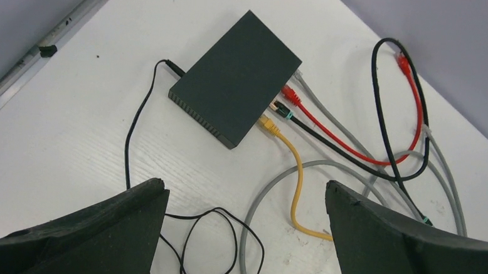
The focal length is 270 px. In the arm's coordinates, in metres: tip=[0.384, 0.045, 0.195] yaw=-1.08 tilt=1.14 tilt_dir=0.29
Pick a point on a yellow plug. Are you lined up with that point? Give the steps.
Yellow plug: pixel (265, 122)
Going straight down, the gripper lands at: (187, 199)
Offset right in the picture ≈ 0.089 m
Offset up in the picture ≈ 0.100 m
Picture right, in the arm's axes = (cos(yaw), sin(yaw)) = (cos(-1.08), sin(-1.08)) = (0.471, -0.882)
Picture up, in the arm's axes = (-sin(yaw), cos(yaw)) = (0.882, 0.471)
Move = offset right × picture right + offset up × picture up = 0.089 × (0.471, -0.882) + 0.100 × (0.882, 0.471) = (0.130, -0.031) m
Goal = tip + move = (0.384, 0.045) + (0.130, -0.031) = (0.514, 0.014) m
Distance to move = √(0.130² + (-0.031)²) = 0.134 m
Lined up (within 0.02 m)? 0.134 ≥ 0.02, so no
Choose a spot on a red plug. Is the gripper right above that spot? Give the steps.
Red plug: pixel (291, 96)
Going straight down, the gripper lands at: (187, 199)
Offset right in the picture ≈ 0.127 m
Offset up in the picture ≈ 0.141 m
Picture right, in the arm's axes = (cos(yaw), sin(yaw)) = (cos(-1.08), sin(-1.08)) = (0.471, -0.882)
Picture up, in the arm's axes = (-sin(yaw), cos(yaw)) = (0.882, 0.471)
Move = offset right × picture right + offset up × picture up = 0.127 × (0.471, -0.882) + 0.141 × (0.882, 0.471) = (0.184, -0.046) m
Goal = tip + move = (0.384, 0.045) + (0.184, -0.046) = (0.568, -0.001) m
Distance to move = √(0.184² + (-0.046)²) = 0.190 m
Lined up (within 0.02 m)? 0.190 ≥ 0.02, so no
